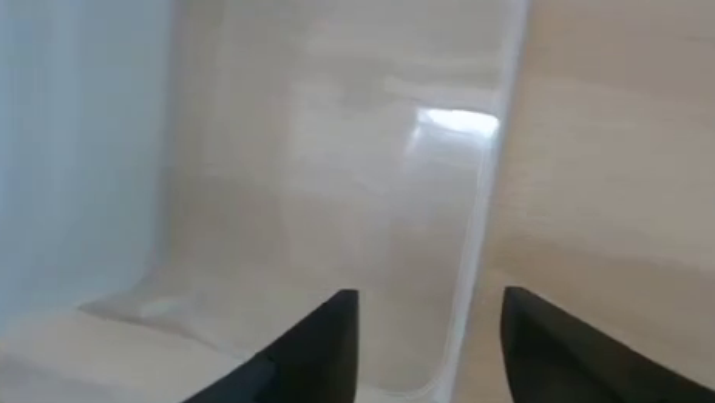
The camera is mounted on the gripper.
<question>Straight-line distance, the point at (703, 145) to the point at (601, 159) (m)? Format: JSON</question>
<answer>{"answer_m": 0.034}</answer>
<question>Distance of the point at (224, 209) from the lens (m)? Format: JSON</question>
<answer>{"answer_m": 0.239}</answer>
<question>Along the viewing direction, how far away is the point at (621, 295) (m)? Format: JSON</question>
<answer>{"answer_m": 0.178}</answer>
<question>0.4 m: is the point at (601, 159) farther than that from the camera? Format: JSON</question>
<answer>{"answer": false}</answer>
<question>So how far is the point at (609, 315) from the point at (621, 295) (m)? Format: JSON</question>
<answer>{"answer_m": 0.009}</answer>
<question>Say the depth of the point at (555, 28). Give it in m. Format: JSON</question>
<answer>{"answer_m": 0.192}</answer>
